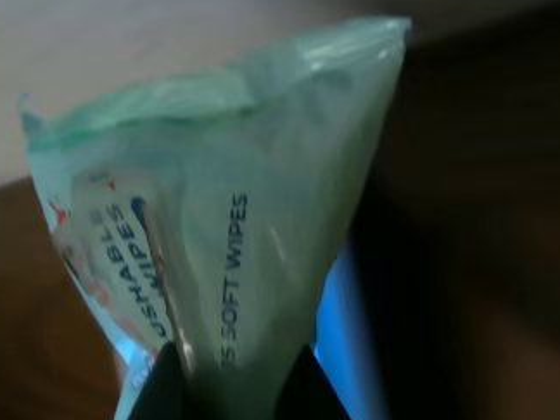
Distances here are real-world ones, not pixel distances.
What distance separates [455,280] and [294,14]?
0.369 feet

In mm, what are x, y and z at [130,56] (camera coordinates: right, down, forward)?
(-65, -66, 234)

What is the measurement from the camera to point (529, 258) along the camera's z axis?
0.19m

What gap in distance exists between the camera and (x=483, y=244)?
199 millimetres

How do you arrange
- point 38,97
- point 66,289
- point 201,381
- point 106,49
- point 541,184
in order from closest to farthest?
1. point 201,381
2. point 541,184
3. point 106,49
4. point 38,97
5. point 66,289

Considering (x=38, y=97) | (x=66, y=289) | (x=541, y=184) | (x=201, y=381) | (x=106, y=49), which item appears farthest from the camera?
(x=66, y=289)

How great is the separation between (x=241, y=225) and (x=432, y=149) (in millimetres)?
149

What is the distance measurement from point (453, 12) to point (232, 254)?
168 mm

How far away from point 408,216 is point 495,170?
0.03m

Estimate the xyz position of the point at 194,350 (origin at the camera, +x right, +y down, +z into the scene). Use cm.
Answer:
(-1.2, 2.0, 7.9)

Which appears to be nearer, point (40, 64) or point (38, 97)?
point (40, 64)

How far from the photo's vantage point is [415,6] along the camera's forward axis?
0.21 metres

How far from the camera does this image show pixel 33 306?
33.8 cm

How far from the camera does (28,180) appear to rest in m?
0.38

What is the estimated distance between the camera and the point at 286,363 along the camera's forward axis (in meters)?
0.08

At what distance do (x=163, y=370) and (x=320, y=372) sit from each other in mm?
22

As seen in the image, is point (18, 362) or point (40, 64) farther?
point (18, 362)

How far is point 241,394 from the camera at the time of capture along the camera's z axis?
0.08m

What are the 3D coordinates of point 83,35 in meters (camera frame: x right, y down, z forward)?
(-0.080, -0.071, 0.219)

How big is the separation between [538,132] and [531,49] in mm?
31

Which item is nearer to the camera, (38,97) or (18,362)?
(38,97)

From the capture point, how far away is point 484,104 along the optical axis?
0.685ft

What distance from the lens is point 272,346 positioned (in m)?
0.08
